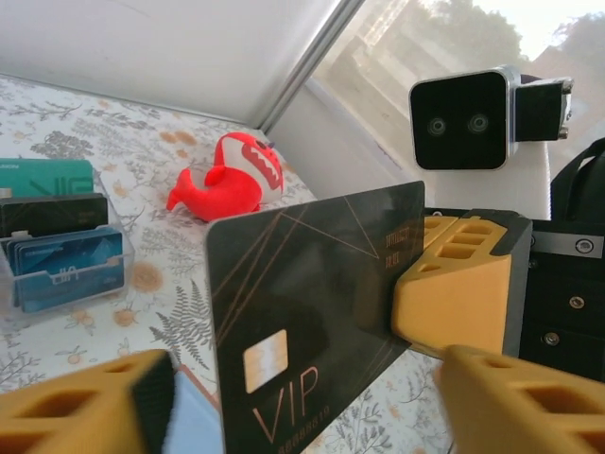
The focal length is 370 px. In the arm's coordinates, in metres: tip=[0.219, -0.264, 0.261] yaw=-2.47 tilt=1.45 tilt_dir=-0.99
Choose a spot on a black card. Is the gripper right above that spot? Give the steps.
Black card: at (302, 331)
Where the gripper would land: (306, 365)
Offset right in the picture ≈ -0.013 m
Offset up in the picture ≈ -0.006 m, after correcting for the viewing angle (in raw pixels, the point is above the landing spot)
Picture right, in the arm's axes = (cos(yaw), sin(yaw)) = (cos(-2.47), sin(-2.47)) = (-0.783, -0.622)
Picture up, in the arm's axes = (-sin(yaw), cos(yaw)) = (0.622, -0.783)
Move = offset right × picture right + offset up × picture up = -0.013 × (-0.783, -0.622) + (-0.006) × (0.622, -0.783) = (0.006, 0.013) m
New position = tip + move = (0.219, -0.264) + (0.006, 0.013) = (0.225, -0.251) m
Distance to move = √(0.006² + 0.013²) = 0.014 m
Lined up (within 0.02 m)? 0.014 < 0.02, so yes
